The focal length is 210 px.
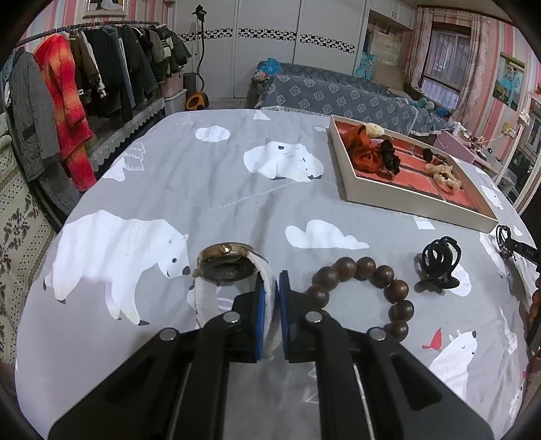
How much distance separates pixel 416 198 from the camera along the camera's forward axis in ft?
0.698

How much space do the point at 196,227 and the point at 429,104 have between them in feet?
11.150

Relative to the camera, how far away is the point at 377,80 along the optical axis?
2603mm

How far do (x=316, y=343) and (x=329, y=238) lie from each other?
0.140m

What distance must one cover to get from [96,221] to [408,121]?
6.624 ft

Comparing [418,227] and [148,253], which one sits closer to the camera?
[148,253]

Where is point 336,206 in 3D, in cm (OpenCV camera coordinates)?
(7.5, -1.7, 22.7)

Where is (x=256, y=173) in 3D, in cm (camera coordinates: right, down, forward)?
(-1.8, -6.1, 25.5)

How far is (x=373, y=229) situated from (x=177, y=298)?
20.1 cm

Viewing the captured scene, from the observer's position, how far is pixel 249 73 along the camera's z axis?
2674 mm

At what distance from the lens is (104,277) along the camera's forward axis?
0.445ft

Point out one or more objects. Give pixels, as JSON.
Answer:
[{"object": "black tag", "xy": [525, 249]}]

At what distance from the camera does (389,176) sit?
0.950 ft

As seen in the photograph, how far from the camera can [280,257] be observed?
0.575 ft

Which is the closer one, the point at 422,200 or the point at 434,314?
the point at 434,314

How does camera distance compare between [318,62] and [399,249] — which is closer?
[399,249]

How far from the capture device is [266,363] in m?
0.115

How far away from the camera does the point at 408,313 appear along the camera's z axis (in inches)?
5.09
